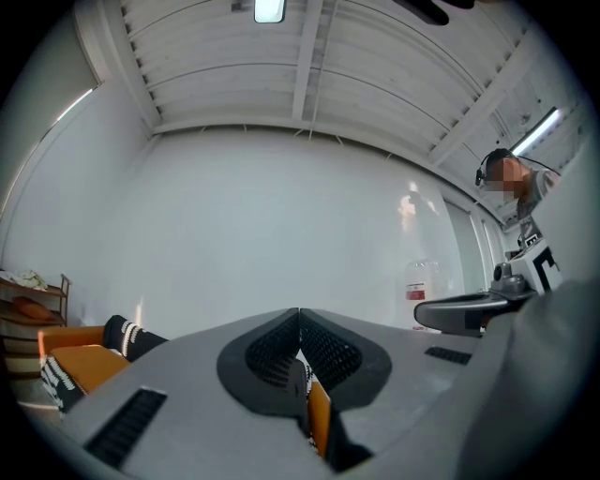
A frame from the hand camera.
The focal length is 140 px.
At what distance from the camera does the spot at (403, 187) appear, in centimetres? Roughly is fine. 134cm
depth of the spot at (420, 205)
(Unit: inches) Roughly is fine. 51in
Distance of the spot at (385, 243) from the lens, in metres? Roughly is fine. 1.07m
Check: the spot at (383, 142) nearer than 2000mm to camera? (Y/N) Y
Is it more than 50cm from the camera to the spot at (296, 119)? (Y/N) Y
